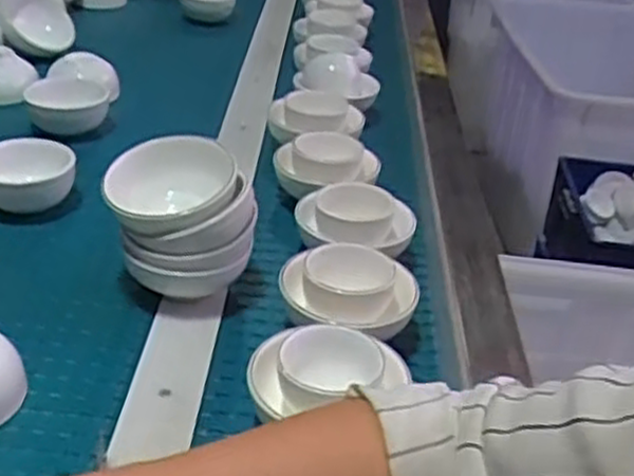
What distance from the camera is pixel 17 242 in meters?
0.767

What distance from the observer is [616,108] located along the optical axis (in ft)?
5.962

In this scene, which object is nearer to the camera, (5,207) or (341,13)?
(5,207)

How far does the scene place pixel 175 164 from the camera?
704mm

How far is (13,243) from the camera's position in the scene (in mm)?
763

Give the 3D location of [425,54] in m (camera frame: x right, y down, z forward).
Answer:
(0.203, -0.344, 1.541)

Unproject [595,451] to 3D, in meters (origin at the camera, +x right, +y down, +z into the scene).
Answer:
(0.094, 0.072, 0.280)

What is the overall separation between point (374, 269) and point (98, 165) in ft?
1.505

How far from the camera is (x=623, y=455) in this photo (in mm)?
268

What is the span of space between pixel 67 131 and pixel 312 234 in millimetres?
378

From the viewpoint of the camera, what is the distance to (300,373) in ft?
1.861

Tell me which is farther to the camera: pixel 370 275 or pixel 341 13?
pixel 341 13

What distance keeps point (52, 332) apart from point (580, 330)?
2.531 feet

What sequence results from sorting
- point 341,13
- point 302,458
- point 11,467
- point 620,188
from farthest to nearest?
point 620,188 → point 341,13 → point 11,467 → point 302,458

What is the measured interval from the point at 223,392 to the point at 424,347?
18.0cm

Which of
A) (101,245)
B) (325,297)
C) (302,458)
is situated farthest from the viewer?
(101,245)

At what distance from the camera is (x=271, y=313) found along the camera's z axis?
0.718 meters

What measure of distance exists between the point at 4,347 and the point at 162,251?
14.0 cm

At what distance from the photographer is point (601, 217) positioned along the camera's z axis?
1.725 metres

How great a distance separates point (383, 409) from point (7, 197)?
567mm

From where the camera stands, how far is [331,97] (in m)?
0.995

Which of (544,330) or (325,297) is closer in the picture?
(325,297)

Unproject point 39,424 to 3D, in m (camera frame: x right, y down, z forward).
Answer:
(-0.203, 0.136, 0.595)
